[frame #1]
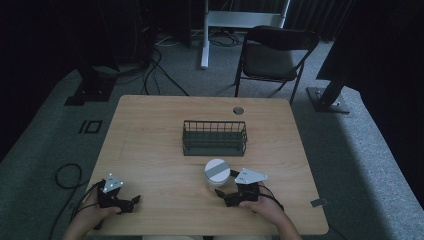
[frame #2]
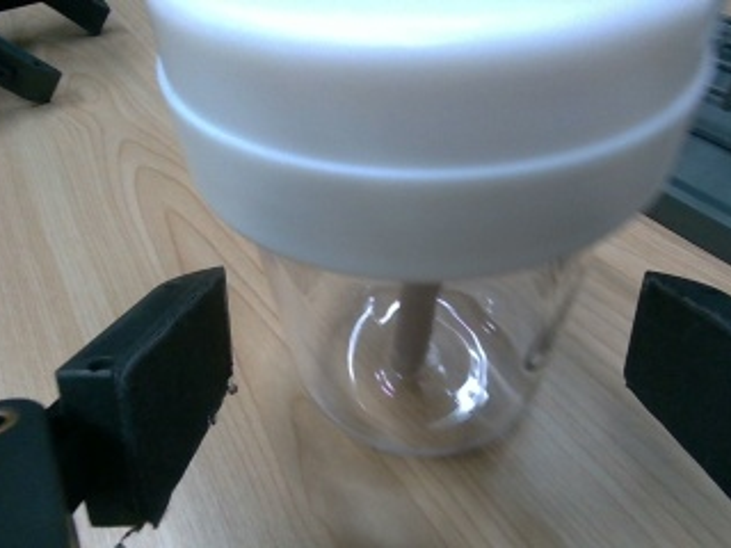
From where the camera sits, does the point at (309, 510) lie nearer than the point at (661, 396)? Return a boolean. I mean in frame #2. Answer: False
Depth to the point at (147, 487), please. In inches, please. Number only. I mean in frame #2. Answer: 2.6
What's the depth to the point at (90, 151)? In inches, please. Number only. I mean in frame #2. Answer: 9.8
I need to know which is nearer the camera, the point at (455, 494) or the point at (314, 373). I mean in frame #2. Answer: point at (455, 494)
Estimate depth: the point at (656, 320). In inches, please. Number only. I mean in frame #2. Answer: 3.3
